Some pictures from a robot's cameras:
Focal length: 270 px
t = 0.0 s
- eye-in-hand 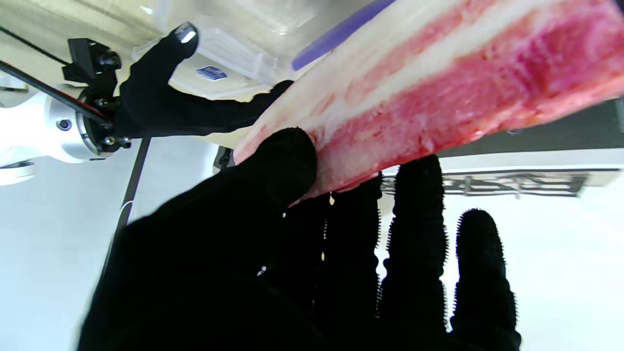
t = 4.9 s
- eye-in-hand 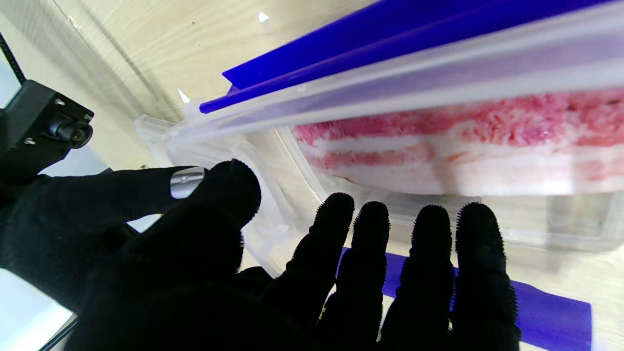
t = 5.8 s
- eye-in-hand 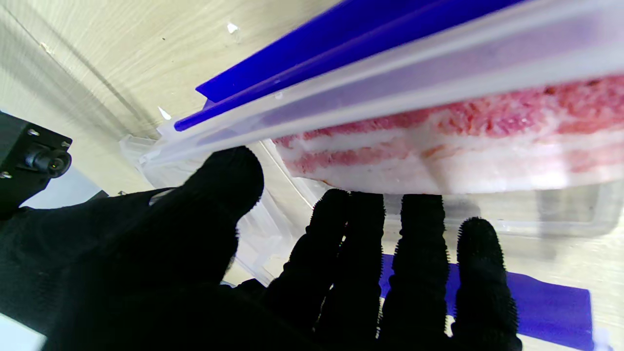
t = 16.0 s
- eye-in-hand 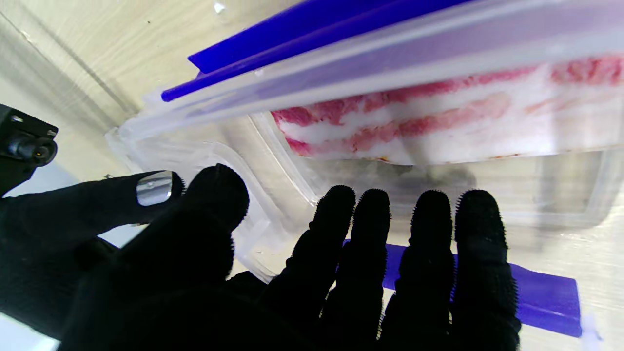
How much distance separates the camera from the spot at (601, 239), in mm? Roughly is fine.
~126 millimetres
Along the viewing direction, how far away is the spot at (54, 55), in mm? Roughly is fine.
~227 millimetres
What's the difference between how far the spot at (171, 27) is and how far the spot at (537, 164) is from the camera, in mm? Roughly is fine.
~34 millimetres
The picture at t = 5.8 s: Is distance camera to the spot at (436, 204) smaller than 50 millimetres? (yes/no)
no
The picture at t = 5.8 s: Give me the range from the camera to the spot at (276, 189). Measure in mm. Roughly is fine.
~217 millimetres
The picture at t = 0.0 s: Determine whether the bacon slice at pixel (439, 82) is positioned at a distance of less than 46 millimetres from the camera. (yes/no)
no
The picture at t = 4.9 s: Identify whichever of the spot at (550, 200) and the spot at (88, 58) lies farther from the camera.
the spot at (88, 58)
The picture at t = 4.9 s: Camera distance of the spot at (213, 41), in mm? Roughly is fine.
~161 millimetres
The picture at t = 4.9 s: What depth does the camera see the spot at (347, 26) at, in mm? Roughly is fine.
~112 millimetres
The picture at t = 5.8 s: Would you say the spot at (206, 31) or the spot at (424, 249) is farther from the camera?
the spot at (206, 31)
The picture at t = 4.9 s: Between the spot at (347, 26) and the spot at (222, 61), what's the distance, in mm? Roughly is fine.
~93 millimetres
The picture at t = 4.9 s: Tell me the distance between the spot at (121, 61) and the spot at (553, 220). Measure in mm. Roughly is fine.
~331 millimetres
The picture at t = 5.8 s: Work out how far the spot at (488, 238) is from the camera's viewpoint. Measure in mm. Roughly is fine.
~115 millimetres
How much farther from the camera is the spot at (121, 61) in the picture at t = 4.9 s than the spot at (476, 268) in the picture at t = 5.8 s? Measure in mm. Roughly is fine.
125 millimetres
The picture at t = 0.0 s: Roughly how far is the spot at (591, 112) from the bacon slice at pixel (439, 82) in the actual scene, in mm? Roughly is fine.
~487 millimetres
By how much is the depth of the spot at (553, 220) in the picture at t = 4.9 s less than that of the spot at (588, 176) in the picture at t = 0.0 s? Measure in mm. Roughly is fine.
251 millimetres
